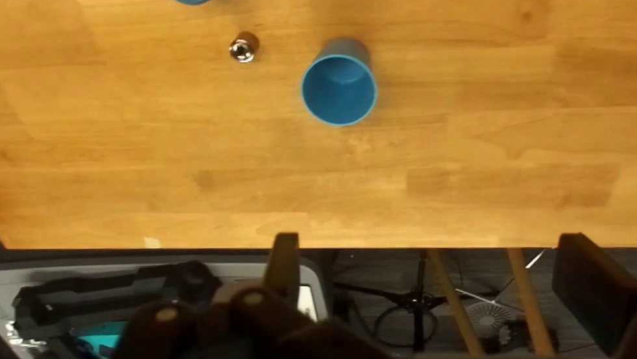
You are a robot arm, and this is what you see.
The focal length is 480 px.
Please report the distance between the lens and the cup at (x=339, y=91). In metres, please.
0.550 metres
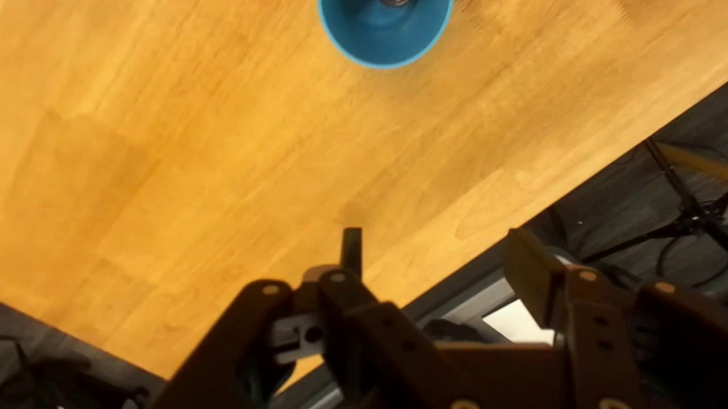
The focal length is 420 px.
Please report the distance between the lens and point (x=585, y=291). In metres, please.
0.116 metres
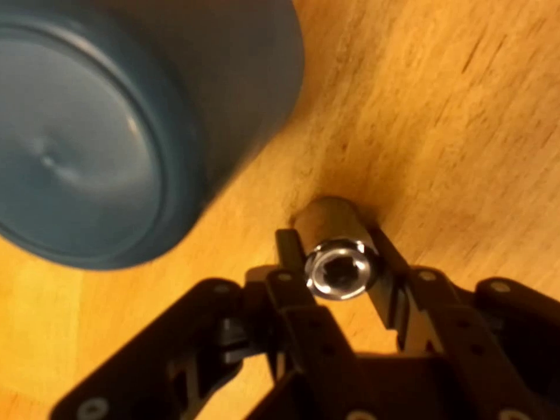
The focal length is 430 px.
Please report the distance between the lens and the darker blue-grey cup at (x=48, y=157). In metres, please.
0.074 metres
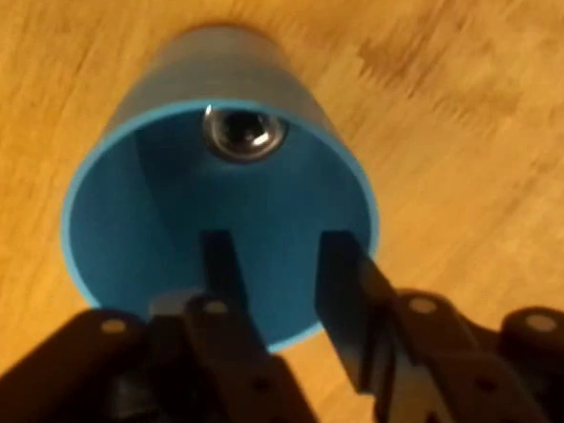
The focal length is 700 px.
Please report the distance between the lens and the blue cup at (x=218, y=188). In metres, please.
0.243 metres
